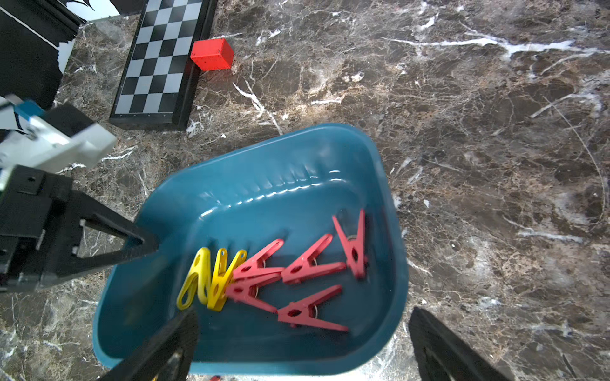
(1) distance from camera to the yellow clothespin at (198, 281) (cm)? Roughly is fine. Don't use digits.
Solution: Twenty-three centimetres
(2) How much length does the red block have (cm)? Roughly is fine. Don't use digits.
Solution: Seven centimetres
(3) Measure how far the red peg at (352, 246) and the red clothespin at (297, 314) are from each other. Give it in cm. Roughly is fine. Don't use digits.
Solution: Seven centimetres
